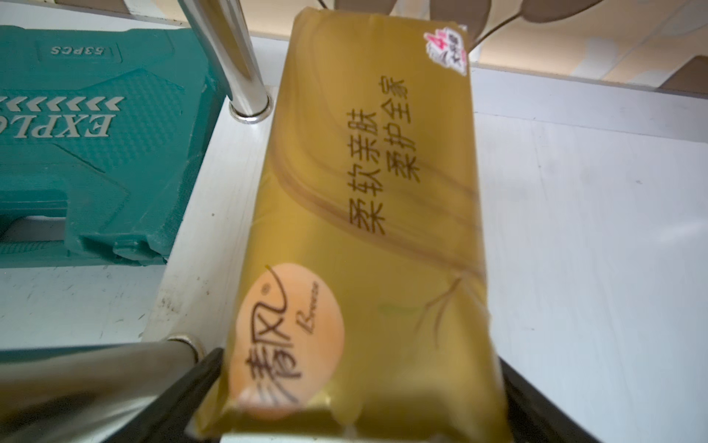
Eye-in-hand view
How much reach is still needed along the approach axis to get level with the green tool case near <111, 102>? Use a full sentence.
The remaining forward travel before the fingers are even with the green tool case near <111, 102> is 137 millimeters.
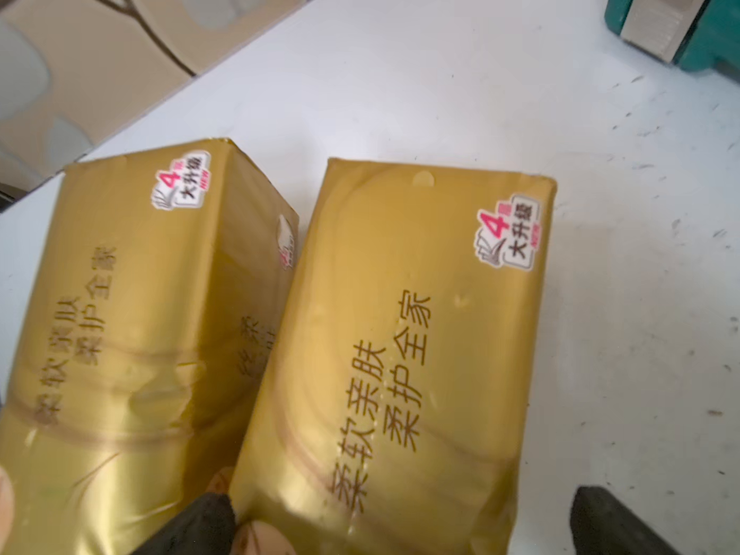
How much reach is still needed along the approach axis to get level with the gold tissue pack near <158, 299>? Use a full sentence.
The remaining forward travel before the fingers are even with the gold tissue pack near <158, 299> is 46 millimeters.
